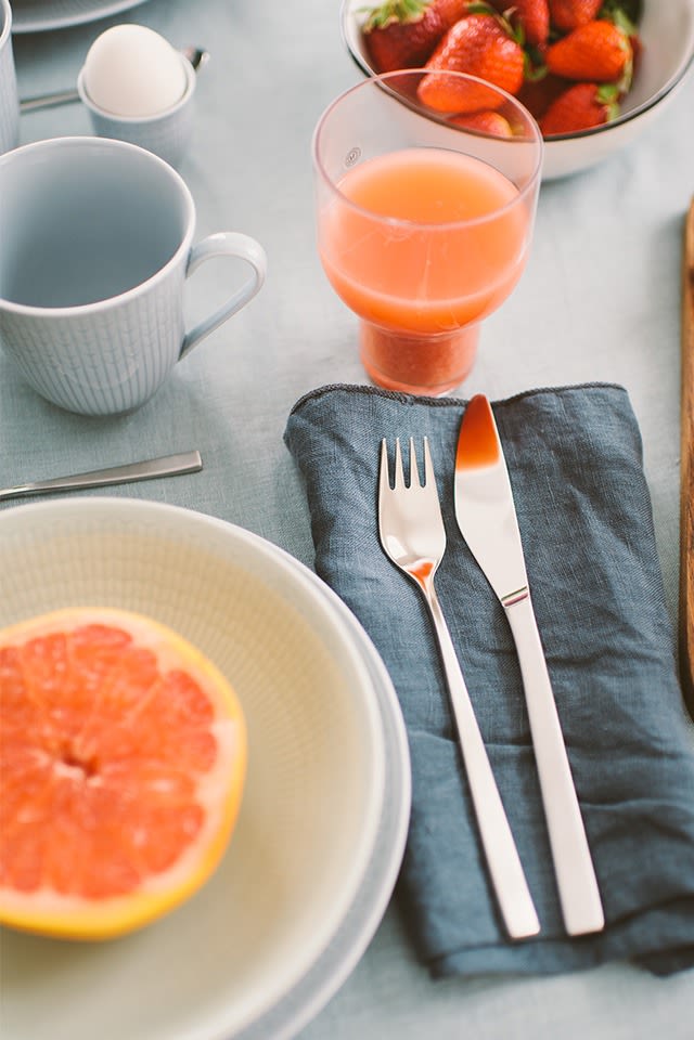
Prompt: I'm about to grab the egg cup. How wide is it?
Response: 4.2 centimeters

Prompt: Is the strawberry at pixel x=475, y=60's width bigger than 2 centimeters?
Response: yes

Prompt: Depth of the egg cup from the viewer?
Response: 60.5 centimeters

